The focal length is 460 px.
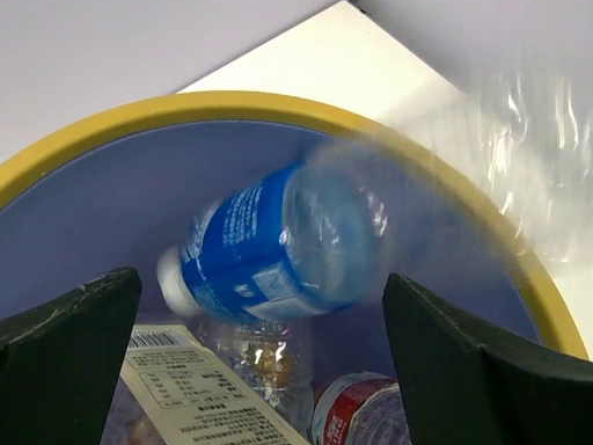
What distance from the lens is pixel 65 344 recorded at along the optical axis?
3.88 inches

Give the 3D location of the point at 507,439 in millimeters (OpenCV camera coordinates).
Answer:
(32, 33, 70)

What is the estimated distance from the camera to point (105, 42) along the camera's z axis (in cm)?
41.4

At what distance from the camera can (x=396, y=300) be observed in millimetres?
135

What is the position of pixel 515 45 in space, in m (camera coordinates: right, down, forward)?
(0.256, -0.207, 0.541)

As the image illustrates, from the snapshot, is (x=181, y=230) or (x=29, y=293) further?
(x=181, y=230)

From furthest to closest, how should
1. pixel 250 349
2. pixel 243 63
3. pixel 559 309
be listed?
pixel 243 63 > pixel 250 349 > pixel 559 309

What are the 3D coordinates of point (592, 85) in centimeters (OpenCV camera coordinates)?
(32.4, -15.0, 50.9)

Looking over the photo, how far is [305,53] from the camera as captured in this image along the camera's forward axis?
1.914 ft

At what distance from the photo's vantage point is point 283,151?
21.1cm

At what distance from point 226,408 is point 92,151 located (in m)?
0.117

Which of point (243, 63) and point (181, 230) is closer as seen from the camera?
point (181, 230)

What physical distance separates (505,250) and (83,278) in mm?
198

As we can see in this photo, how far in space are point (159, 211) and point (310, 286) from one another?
0.314 ft

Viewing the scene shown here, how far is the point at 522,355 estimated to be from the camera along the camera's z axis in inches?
3.17

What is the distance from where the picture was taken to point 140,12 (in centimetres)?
41.7

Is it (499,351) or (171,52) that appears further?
(171,52)

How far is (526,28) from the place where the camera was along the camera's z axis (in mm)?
521

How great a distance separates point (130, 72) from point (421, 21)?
0.384m

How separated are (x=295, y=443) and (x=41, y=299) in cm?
13.5

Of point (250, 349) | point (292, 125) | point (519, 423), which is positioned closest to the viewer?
point (519, 423)

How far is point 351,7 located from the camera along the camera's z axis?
63.0cm

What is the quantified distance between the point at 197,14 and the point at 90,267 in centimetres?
34.1
